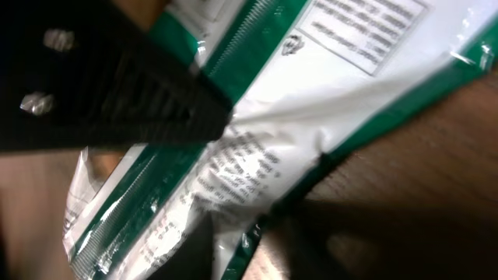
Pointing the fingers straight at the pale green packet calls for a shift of 38 millimeters to the right and 60 millimeters up.
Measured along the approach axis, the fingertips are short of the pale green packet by 17 millimeters.
